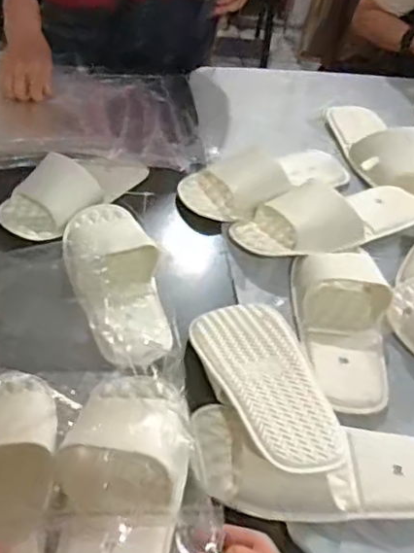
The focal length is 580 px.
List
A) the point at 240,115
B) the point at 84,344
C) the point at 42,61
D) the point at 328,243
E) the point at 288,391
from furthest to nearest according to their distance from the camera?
the point at 240,115 > the point at 42,61 > the point at 328,243 > the point at 84,344 > the point at 288,391

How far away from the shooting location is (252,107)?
981mm

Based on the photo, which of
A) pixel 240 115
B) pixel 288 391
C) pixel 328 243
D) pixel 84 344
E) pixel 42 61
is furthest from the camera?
pixel 240 115

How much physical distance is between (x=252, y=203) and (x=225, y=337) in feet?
0.79

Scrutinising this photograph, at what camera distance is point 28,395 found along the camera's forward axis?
51.2cm

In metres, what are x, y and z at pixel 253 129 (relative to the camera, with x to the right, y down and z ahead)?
(0.073, -0.236, 0.927)

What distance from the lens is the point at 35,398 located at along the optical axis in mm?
507

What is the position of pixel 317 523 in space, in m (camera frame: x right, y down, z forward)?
(0.089, 0.201, 0.500)

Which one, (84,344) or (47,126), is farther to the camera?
(47,126)

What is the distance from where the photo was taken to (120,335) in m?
0.59

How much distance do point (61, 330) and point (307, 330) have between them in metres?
0.26

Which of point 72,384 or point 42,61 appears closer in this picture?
point 72,384

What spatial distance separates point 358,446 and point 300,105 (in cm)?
63.0

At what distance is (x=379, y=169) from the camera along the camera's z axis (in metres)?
0.85

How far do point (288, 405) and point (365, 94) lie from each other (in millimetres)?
715

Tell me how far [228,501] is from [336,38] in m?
1.33

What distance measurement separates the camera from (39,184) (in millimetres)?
717

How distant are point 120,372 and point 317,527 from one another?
216 millimetres

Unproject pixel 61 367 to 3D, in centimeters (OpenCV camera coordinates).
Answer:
(-14.3, 8.9, 56.5)

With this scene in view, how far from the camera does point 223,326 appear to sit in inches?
23.81

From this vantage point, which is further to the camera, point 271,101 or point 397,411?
point 271,101

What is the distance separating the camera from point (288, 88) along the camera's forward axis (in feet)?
3.42

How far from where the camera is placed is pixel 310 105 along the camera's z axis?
99.6 cm
